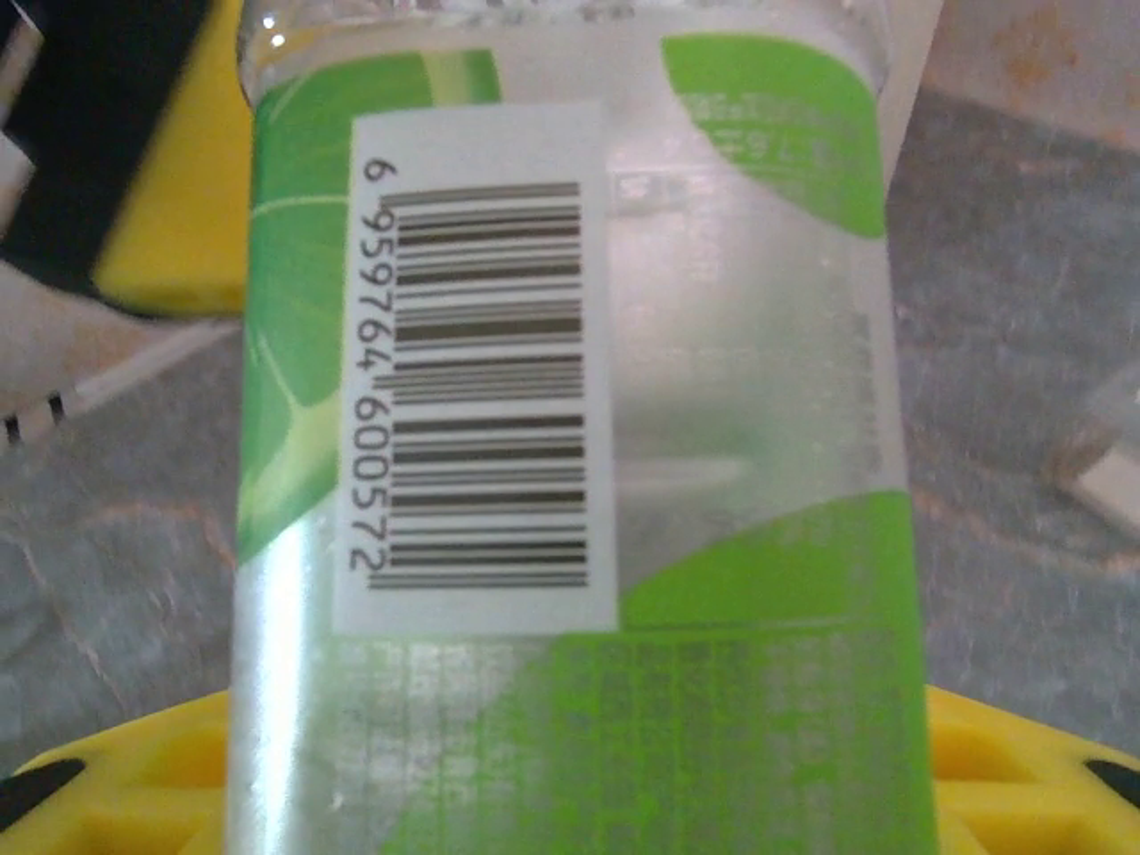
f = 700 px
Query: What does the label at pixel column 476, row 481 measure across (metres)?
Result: Maybe 0.020 metres.
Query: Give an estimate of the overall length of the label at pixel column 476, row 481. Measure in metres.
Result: Looks like 0.039 metres.
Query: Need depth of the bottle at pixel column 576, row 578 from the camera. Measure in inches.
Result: About 1.9 inches from the camera.
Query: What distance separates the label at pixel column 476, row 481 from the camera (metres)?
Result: Approximately 0.049 metres.
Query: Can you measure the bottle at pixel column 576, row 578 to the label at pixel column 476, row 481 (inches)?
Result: That's roughly 0.4 inches.
